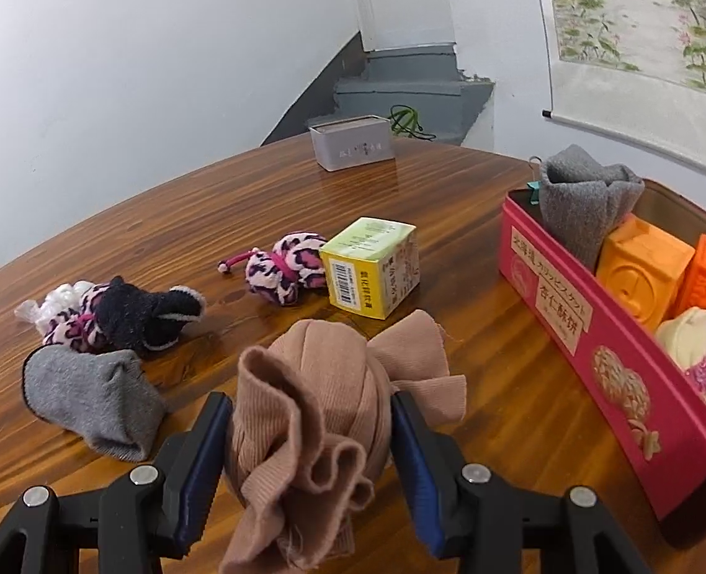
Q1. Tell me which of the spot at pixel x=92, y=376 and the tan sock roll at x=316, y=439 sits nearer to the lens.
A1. The tan sock roll at x=316, y=439

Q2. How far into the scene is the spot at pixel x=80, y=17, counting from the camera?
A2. Around 106.0cm

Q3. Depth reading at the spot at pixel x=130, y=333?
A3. Around 22.1cm

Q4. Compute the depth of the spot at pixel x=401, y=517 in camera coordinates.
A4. Around 13.6cm

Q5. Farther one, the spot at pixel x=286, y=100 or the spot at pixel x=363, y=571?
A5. The spot at pixel x=286, y=100

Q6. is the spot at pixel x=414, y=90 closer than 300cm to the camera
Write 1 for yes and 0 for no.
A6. 1

